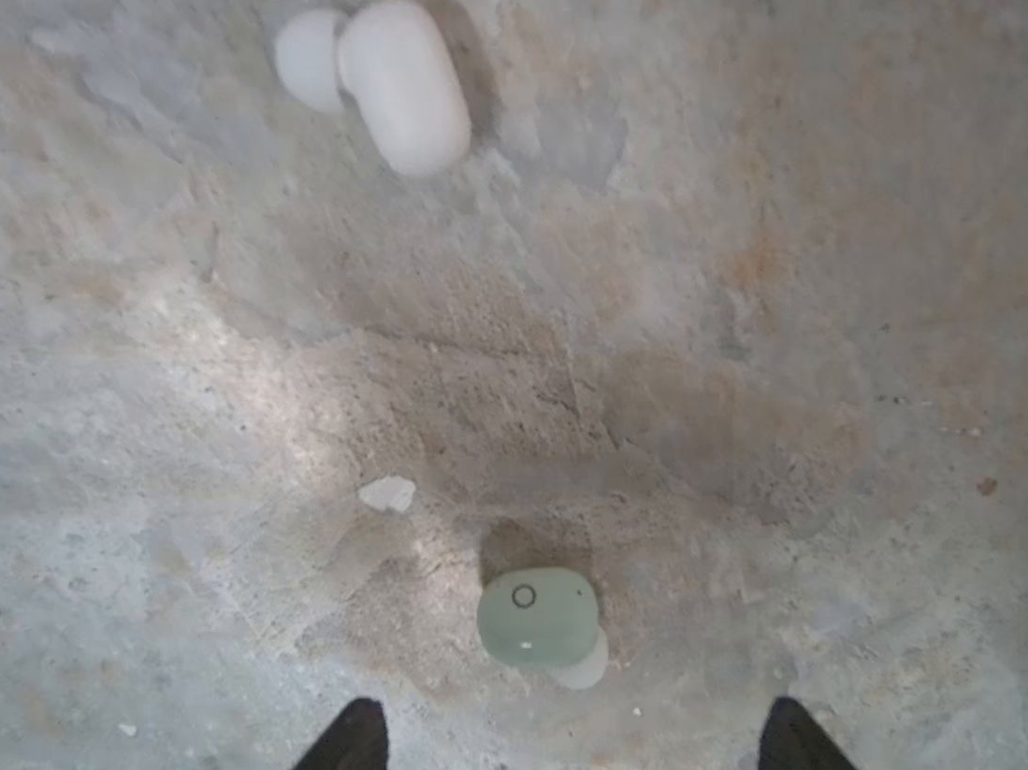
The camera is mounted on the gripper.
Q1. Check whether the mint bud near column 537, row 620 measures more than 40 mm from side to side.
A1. No

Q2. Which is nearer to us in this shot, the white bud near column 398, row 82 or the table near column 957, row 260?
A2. white bud

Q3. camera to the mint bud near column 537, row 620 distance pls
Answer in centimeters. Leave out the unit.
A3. 11.8

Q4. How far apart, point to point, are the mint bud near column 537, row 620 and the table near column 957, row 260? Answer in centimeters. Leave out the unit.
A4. 9.9

